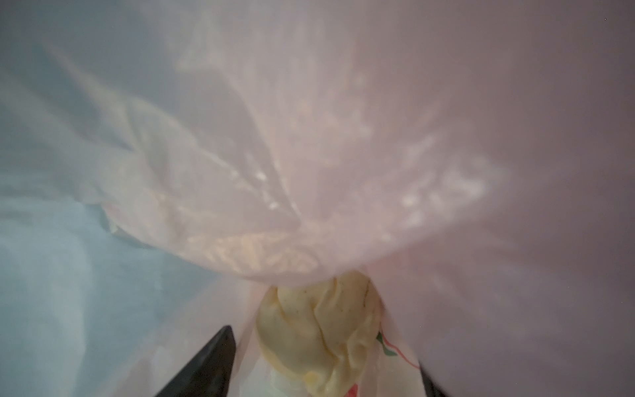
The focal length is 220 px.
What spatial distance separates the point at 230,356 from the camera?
0.088 m

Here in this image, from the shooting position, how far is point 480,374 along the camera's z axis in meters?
0.088

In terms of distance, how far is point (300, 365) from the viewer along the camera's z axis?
3.55 inches

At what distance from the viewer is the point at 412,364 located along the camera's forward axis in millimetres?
105

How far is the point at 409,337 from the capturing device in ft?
0.354

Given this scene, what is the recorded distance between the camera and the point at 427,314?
0.340 feet

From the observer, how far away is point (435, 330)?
0.100 meters

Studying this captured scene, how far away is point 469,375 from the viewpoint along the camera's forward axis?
0.090m

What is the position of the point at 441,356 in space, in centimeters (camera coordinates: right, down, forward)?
(3.9, 4.6, 7.4)

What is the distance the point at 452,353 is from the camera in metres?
0.095
